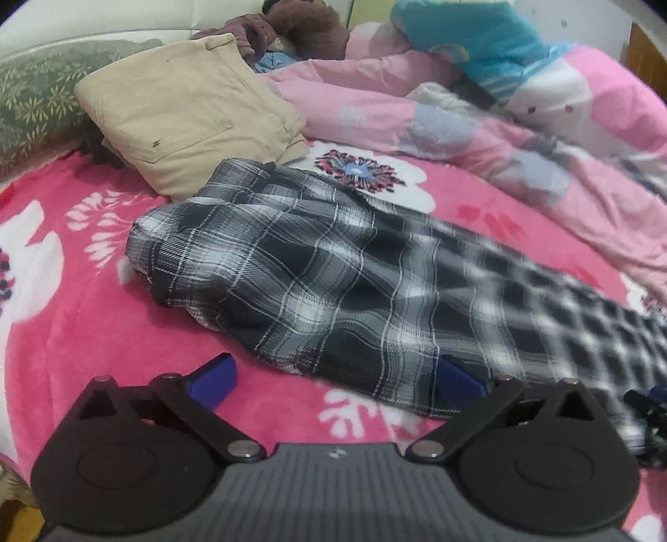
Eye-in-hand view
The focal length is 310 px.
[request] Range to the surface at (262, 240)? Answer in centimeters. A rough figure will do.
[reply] 17 cm
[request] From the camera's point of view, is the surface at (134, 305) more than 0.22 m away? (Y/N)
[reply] N
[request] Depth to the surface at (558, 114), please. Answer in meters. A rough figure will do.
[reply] 0.51 m
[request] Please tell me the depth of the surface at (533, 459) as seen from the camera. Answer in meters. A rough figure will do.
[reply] 0.05 m
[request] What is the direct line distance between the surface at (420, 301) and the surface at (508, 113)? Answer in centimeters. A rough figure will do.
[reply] 70 cm
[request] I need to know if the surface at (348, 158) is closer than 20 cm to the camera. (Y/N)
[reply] N
